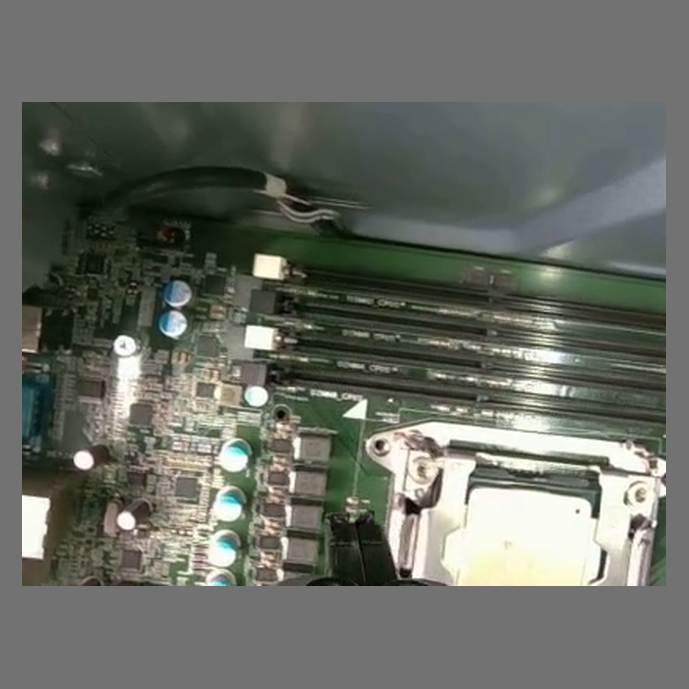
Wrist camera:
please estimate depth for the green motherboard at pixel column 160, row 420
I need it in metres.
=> 0.193 m
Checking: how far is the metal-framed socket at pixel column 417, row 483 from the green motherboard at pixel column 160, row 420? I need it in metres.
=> 0.083 m
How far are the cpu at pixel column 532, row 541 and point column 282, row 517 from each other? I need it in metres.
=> 0.078 m
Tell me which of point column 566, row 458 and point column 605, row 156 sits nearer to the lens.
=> Point column 605, row 156
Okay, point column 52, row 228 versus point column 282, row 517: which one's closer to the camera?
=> Point column 52, row 228
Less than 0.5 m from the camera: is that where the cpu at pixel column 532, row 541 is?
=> Yes
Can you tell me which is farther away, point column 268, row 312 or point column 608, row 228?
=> Point column 268, row 312
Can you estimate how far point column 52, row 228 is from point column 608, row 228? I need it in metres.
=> 0.128 m
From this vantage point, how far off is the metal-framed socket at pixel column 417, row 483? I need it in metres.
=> 0.195 m
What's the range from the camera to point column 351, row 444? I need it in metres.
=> 0.198 m
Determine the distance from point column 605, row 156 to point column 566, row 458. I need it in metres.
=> 0.116 m
